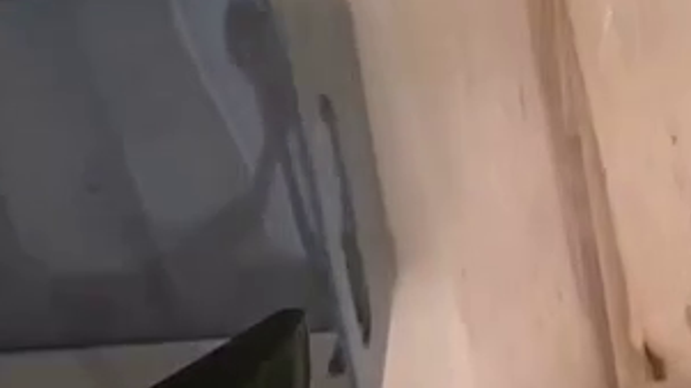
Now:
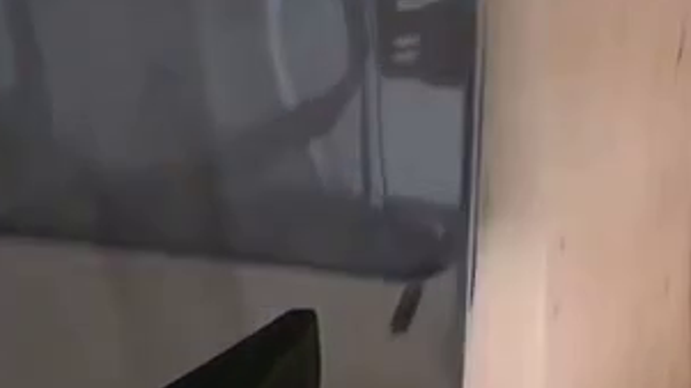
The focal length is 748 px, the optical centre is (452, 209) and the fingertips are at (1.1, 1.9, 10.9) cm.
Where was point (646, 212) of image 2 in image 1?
[526, 235]
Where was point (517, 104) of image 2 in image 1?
[397, 167]
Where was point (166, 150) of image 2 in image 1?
[119, 254]
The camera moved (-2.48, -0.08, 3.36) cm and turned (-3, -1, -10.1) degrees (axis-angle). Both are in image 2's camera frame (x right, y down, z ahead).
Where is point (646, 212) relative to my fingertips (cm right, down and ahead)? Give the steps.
Same point in image 1: (526, 235)
Lens distortion: small
Without the rotation = (526, 235) rotated by (3, 1, 10.1) degrees = (537, 210)
Disparity in x = 537 − 646 = -109 px
Pixels from centre = 537 − 452 = 85 px
Depth = (focal length × move right − pixels from centre × move ahead) ÷ disparity = (748 × (-2.48) − 85 × 3.36) ÷ (-109) = (-1855.04 − 285.6) ÷ (-109) = -2140.64 ÷ (-109) = 19.6 cm
Right of the camera = (x − centre x) × depth ÷ focal length = (646 − 452) × 19.6 ÷ 748 = 5.1 cm
Down from the camera = (y − centre y) × depth ÷ focal length = (212 − 209) × 19.6 ÷ 748 = 0.1 cm
Offset = (right, down, depth) − fingertips = (5.1, 0.1, 19.6) − (1.1, 1.9, 10.9) = (4.0, -1.8, 8.7) cm
Is that point where the fingertips would close? no
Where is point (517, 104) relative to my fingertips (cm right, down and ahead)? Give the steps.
Same point in image 1: (397, 167)
Lens distortion: small
Without the rotation = (397, 167) rotated by (3, 1, 10.1) degrees = (422, 120)
Disparity in x = 422 − 517 = -95 px
Pixels from centre = 422 − 452 = -30 px
Depth = (focal length × move right − pixels from centre × move ahead) ÷ disparity = (748 × (-2.48) − (-30) × 3.36) ÷ (-95) = (-1855.04 − (-100.8)) ÷ (-95) = -1754.24 ÷ (-95) = 18.5 cm
Right of the camera = (x − centre x) × depth ÷ focal length = (517 − 452) × 18.5 ÷ 748 = 1.6 cm
Down from the camera = (y − centre y) × depth ÷ focal length = (104 − 209) × 18.5 ÷ 748 = -2.6 cm
Offset = (right, down, depth) − fingertips = (1.6, -2.6, 18.5) − (1.1, 1.9, 10.9) = (0.5, -4.5, 7.6) cm
Is that point where the fingertips would close? no
